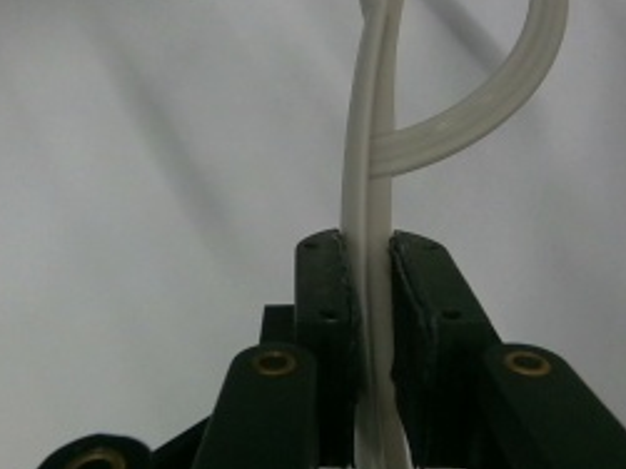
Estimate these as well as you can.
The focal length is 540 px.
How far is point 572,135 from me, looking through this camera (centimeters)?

18.0 cm

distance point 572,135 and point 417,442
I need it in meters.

0.138 m

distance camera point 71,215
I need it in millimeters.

204 mm

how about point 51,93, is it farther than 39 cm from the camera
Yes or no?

No

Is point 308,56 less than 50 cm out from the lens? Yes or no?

Yes

